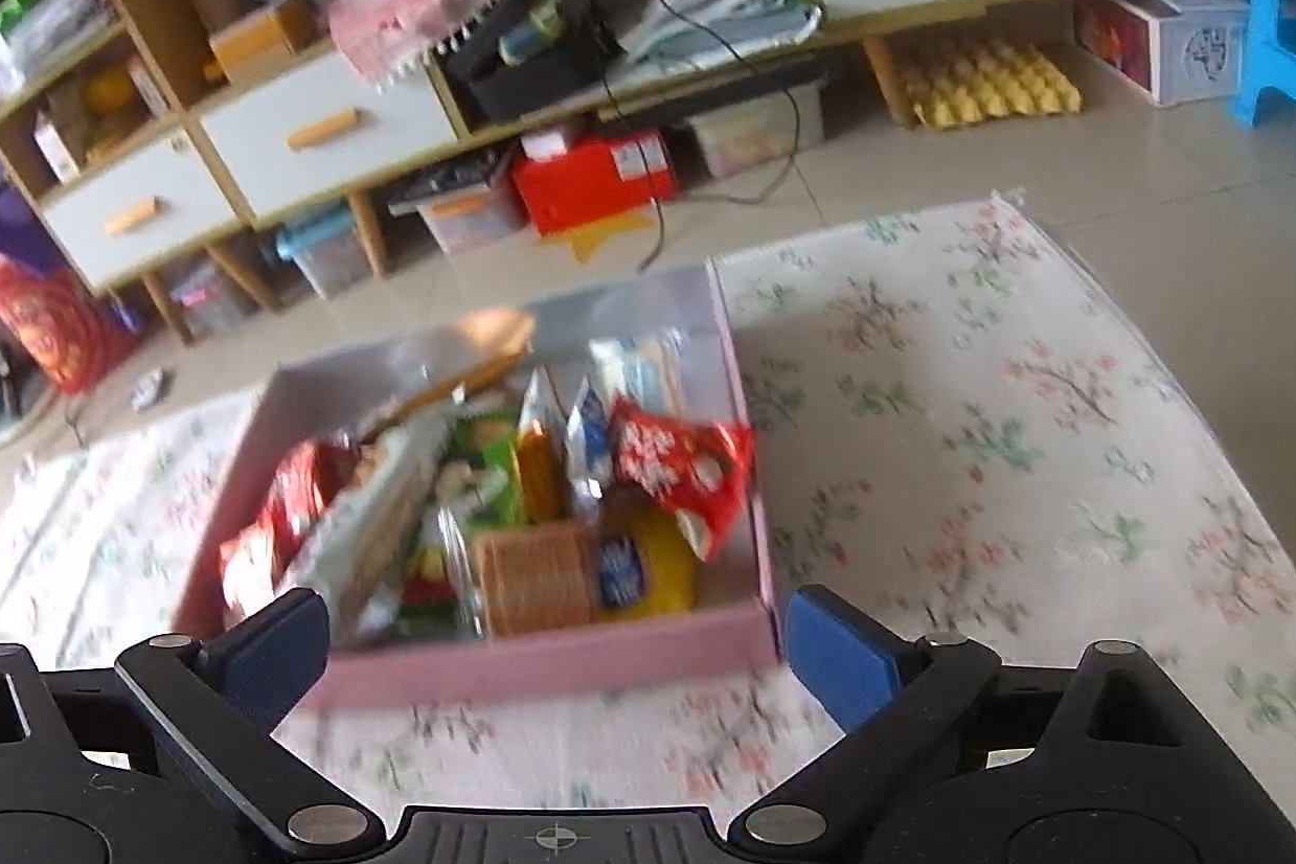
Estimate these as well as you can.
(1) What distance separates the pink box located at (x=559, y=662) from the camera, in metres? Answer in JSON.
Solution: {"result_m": 0.255}
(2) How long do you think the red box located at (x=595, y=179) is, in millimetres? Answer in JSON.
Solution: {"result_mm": 231}
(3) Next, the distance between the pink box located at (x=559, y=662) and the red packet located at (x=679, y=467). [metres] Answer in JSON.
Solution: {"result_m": 0.080}
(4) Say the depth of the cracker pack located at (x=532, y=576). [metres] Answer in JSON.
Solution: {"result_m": 0.257}
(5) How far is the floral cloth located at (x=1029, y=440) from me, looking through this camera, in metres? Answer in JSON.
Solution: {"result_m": 0.281}
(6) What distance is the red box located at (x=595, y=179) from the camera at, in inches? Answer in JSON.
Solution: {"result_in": 44.1}
